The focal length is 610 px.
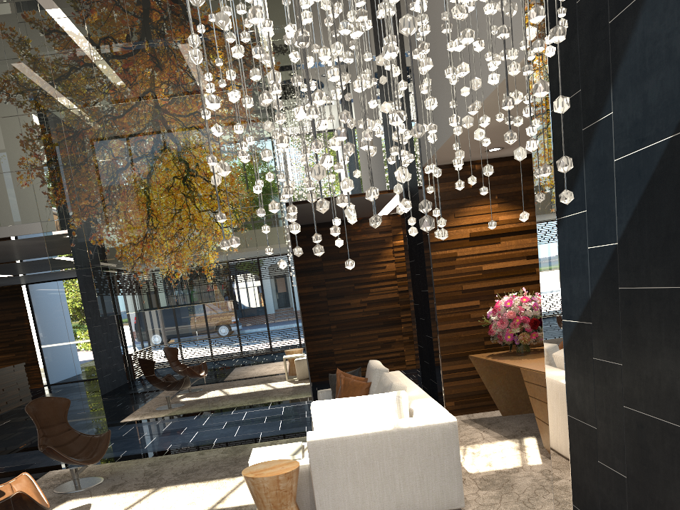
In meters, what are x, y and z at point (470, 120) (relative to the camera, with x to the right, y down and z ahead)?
(0.49, -0.49, 2.52)

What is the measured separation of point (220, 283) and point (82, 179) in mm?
2000

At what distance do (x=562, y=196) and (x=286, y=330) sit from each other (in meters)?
6.56

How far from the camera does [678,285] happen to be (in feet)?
7.94

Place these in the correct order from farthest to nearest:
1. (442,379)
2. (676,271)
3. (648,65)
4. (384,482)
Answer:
1. (442,379)
2. (384,482)
3. (648,65)
4. (676,271)

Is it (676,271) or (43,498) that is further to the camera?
(43,498)

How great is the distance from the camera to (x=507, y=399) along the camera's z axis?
665 cm

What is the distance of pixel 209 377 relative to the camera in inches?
321

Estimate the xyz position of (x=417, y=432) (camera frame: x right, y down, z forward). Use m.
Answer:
(0.52, 1.17, 3.99)

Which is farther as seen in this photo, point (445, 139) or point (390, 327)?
point (390, 327)

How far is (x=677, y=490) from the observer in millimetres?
2409

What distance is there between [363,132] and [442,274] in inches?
197

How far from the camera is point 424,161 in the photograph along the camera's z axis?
6926 mm

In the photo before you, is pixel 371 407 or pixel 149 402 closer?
pixel 371 407

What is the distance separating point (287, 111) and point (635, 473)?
21.8 ft

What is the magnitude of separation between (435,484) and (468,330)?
323cm

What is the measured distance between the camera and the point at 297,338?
8265 mm

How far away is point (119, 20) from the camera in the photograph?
745 cm

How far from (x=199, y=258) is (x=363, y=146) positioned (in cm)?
537

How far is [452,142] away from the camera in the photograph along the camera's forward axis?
6.02 metres

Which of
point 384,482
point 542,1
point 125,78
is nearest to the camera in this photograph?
point 542,1

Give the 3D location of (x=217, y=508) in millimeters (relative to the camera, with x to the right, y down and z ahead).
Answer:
(-1000, 2019, 4677)

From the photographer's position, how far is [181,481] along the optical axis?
5.60m
